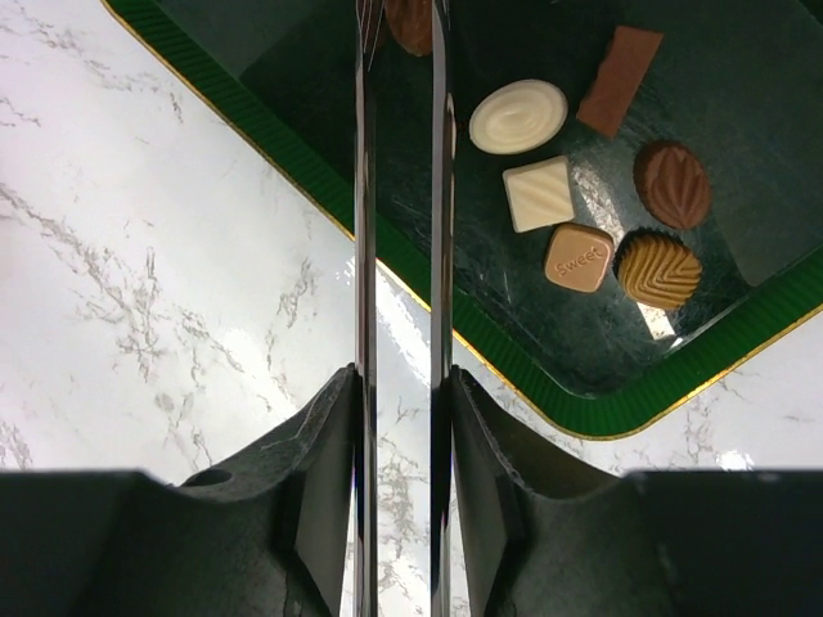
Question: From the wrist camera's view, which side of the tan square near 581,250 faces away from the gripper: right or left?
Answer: right

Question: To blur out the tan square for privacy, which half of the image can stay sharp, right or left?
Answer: left

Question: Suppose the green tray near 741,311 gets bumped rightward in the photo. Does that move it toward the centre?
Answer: no

